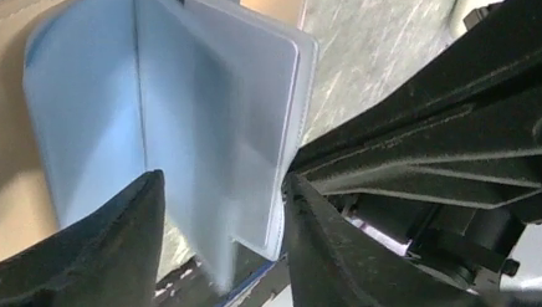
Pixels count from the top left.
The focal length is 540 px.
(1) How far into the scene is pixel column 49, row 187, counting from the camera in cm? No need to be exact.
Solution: about 16 centimetres
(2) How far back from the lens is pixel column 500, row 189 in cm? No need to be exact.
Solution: about 18 centimetres
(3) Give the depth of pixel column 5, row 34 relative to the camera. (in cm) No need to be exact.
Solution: about 13 centimetres
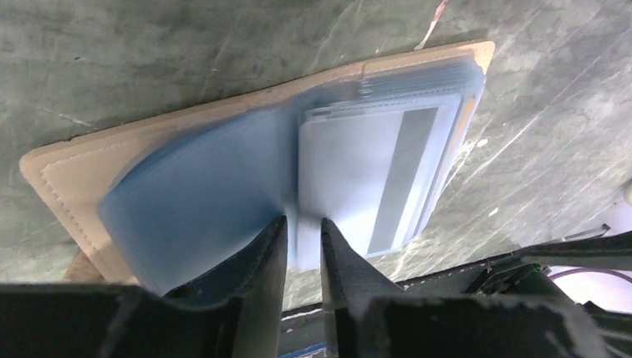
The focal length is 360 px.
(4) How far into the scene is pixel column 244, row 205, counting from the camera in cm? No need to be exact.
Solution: about 13 centimetres
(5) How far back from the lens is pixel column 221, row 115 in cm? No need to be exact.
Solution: about 11 centimetres
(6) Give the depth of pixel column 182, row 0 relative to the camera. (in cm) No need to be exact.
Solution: about 9 centimetres
